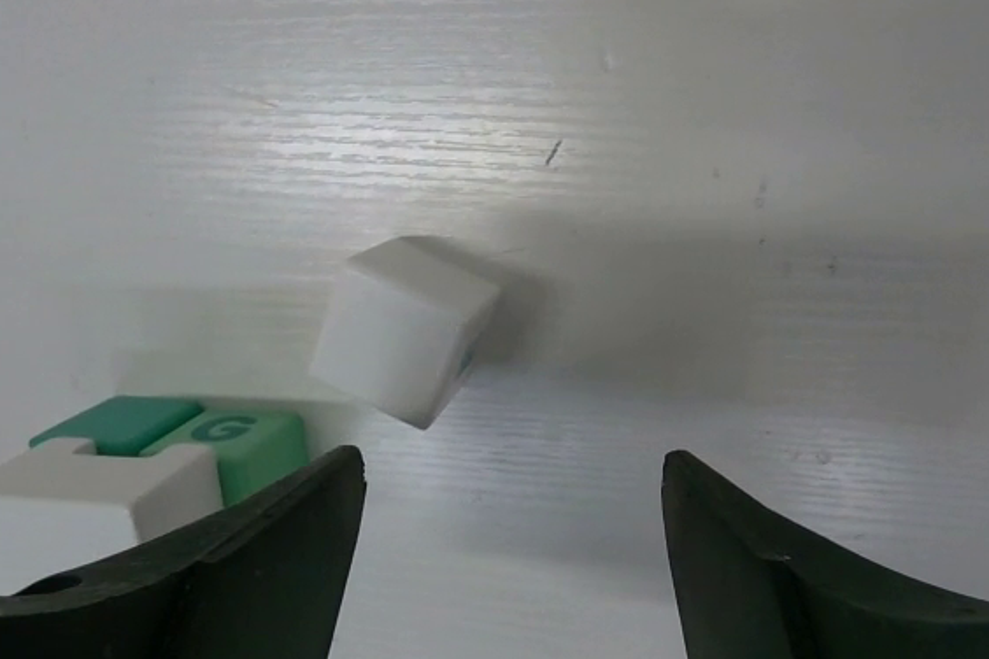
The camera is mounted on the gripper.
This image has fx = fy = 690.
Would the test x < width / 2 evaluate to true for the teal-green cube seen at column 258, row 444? yes
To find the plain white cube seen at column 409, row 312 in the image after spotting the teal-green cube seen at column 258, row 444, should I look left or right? right
